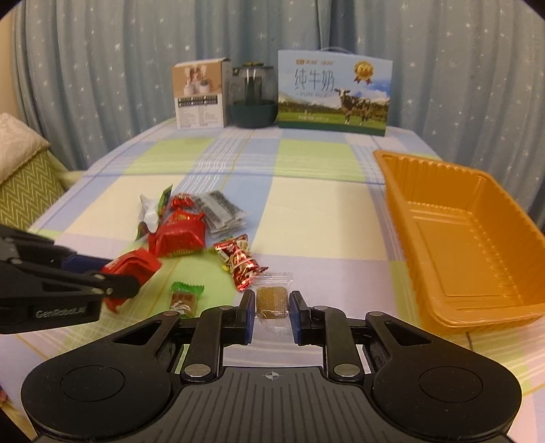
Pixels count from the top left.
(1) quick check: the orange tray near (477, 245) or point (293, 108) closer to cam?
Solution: The orange tray near (477, 245).
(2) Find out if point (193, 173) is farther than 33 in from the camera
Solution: No.
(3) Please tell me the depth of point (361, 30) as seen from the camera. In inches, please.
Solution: ~20.9 in.
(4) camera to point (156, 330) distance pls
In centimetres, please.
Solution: ~7.4 cm.
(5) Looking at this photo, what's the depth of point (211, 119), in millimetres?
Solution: ~607 mm.
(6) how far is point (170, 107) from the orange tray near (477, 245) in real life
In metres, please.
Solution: ~0.992 m.
